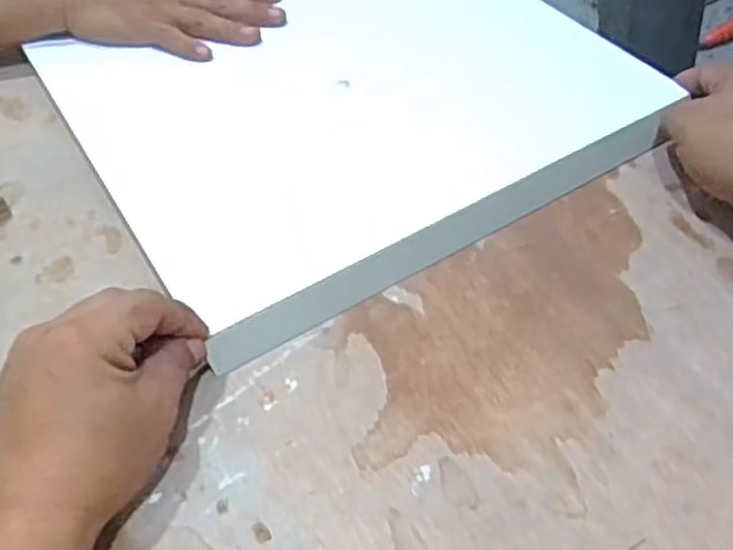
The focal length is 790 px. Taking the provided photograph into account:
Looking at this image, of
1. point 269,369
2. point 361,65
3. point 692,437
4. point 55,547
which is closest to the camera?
point 55,547

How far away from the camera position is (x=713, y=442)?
366mm

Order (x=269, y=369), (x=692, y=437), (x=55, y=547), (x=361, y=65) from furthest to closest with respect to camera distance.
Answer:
1. (x=361, y=65)
2. (x=269, y=369)
3. (x=692, y=437)
4. (x=55, y=547)

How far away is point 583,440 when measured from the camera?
0.377m

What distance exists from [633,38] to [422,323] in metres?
0.715

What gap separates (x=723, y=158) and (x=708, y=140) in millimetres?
15

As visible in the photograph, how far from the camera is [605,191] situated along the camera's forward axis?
1.627 ft

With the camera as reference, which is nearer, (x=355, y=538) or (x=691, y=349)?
(x=355, y=538)

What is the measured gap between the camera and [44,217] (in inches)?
21.85

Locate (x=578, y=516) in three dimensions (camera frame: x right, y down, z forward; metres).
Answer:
(0.098, 0.110, 0.352)

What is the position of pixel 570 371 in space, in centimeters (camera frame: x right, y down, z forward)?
(10.8, 5.1, 40.5)

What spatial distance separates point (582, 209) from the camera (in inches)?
19.14

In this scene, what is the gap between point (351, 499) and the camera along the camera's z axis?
37.6 centimetres

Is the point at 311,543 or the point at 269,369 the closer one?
the point at 311,543

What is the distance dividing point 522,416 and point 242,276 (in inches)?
7.00

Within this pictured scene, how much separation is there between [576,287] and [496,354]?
6.7cm

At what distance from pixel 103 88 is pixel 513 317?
0.365 metres

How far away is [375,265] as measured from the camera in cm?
45.6

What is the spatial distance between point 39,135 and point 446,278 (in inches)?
13.81

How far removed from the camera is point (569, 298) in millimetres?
440

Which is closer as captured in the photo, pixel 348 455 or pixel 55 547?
pixel 55 547

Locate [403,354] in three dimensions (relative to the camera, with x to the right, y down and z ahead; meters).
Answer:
(0.022, 0.043, 0.430)

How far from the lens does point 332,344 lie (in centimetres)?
44.1
